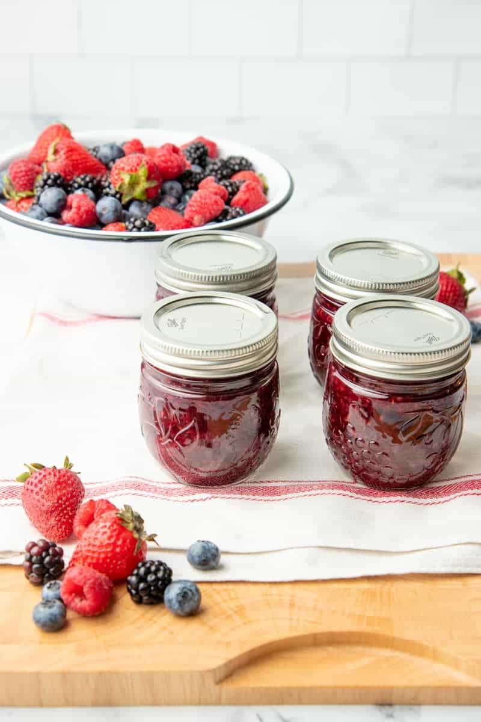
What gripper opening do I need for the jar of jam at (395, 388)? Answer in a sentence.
I'd put it at 7.2 centimeters.
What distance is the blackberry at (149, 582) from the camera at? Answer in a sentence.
That's 71.7 centimeters.
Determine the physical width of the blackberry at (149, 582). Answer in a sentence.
That'd be about 2.3 centimeters.
